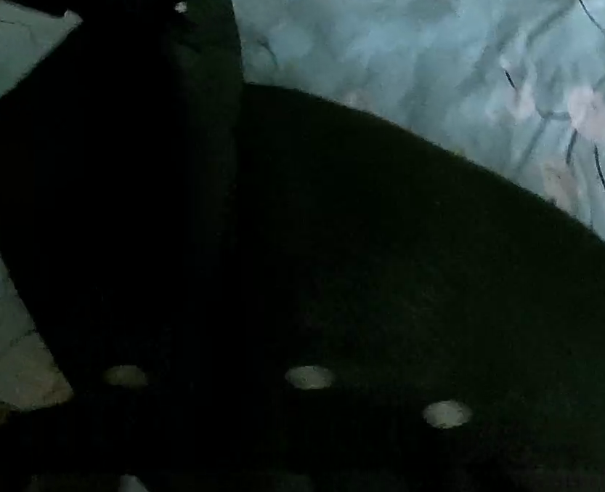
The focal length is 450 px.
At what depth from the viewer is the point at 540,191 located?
160mm

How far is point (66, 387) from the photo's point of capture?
0.17 meters

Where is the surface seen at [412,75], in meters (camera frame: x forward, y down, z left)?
(0.209, -0.082, -0.058)

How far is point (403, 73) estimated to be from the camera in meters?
0.21

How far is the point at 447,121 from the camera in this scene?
188 mm

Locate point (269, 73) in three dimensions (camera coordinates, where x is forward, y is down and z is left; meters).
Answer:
(0.245, -0.099, 0.017)

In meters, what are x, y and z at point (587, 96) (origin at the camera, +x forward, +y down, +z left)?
(0.170, -0.061, -0.137)

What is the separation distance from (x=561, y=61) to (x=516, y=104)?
0.04 metres

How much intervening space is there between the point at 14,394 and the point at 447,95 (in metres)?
0.25

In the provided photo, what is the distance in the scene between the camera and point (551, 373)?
0.399 ft

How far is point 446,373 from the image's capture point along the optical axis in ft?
0.41

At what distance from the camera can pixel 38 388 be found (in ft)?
0.58

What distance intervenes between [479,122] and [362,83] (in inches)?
2.56

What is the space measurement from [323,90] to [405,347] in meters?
0.14

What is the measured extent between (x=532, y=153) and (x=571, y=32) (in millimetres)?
89

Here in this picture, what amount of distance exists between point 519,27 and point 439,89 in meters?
0.07

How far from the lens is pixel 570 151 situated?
0.533ft

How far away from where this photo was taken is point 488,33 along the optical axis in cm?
20.6
